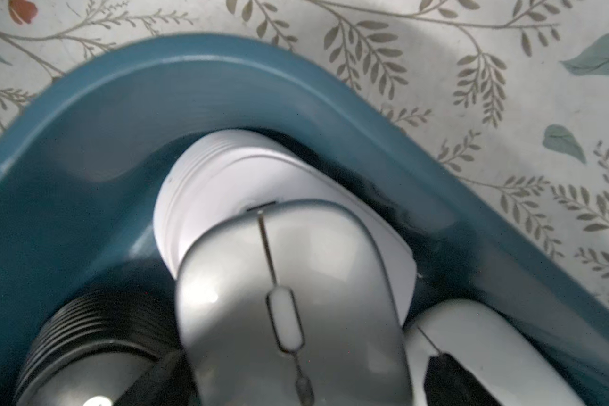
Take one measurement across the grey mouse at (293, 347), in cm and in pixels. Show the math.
Actual size ≈ 6.0 cm
Edge pixels: (191, 365), (401, 330)
Apparent size = √((401 - 191)² + (365 - 330)²) = 213 px
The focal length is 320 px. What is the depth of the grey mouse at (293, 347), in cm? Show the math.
Distance from the camera = focal length · actual size / apparent size = 320 · 6.0 / 213 = 9.0 cm
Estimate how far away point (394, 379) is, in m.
0.091
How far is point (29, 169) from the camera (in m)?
0.067
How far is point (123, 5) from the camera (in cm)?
12.8
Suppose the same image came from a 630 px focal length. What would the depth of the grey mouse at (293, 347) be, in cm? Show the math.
Distance from the camera = focal length · actual size / apparent size = 630 · 6.0 / 213 = 17.7 cm
